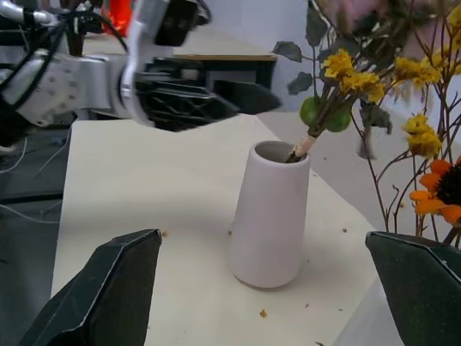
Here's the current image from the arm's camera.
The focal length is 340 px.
| the vase at (265, 242) length | 0.145 m |
| the vase at (265, 242) breadth | 0.068 m |
